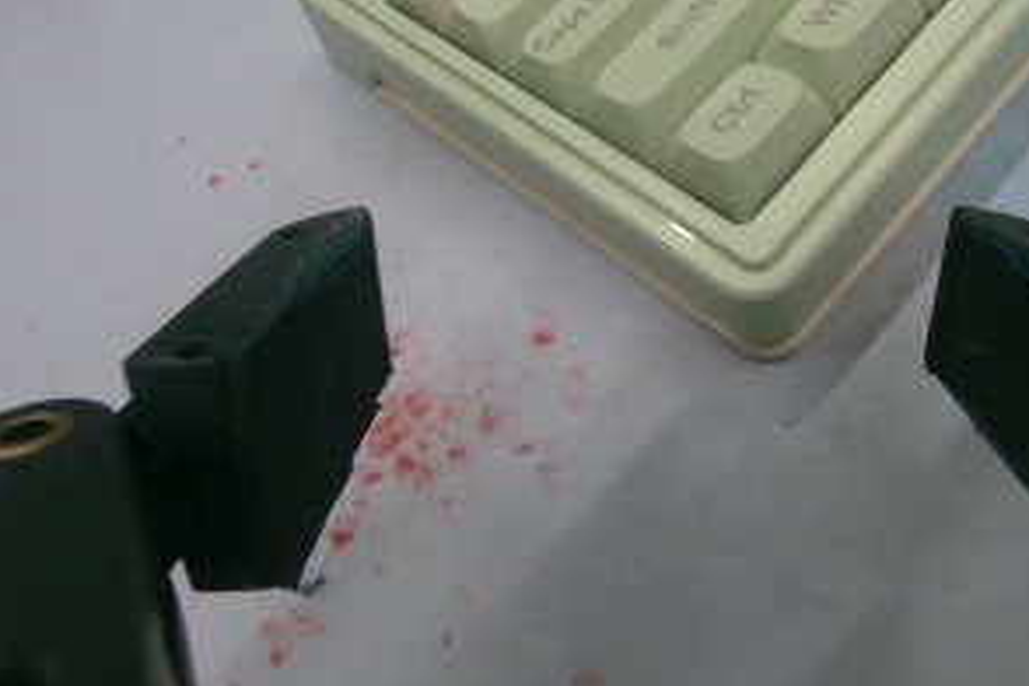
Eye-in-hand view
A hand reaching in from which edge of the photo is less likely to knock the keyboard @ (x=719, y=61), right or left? Left.
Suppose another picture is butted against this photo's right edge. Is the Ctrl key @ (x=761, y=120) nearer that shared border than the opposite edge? Yes.
